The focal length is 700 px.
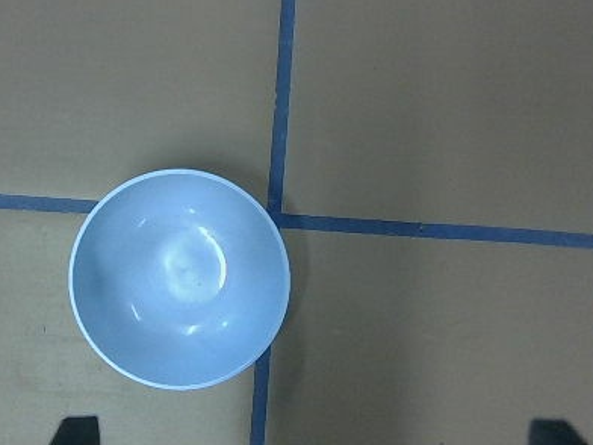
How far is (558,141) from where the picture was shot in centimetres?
49.5

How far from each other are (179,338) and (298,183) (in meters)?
0.133

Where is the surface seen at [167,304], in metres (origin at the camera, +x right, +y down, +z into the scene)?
(-0.088, 0.056, 0.474)

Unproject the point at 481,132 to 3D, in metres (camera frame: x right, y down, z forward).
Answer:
(0.126, -0.062, 0.491)

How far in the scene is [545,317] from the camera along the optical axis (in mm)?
501

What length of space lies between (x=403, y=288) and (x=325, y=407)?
0.099 meters

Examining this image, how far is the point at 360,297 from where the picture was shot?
19.40 inches

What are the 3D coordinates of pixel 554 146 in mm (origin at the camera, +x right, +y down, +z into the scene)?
(175, -52, 495)

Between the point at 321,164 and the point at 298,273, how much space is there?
77 millimetres

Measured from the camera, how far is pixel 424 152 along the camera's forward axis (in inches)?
19.28

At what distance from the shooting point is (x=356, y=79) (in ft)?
1.586

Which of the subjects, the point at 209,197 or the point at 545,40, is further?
the point at 545,40

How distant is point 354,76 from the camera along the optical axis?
19.03 inches

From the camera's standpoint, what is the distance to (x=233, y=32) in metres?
0.476

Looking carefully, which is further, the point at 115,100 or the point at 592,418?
the point at 592,418

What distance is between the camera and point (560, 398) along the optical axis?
0.505 metres

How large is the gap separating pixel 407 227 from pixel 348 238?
0.134 ft

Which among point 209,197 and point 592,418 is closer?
point 209,197

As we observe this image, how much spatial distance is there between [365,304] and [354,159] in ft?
0.330

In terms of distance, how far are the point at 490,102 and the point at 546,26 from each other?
6.3 cm

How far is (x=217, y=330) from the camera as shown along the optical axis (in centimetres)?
46.8
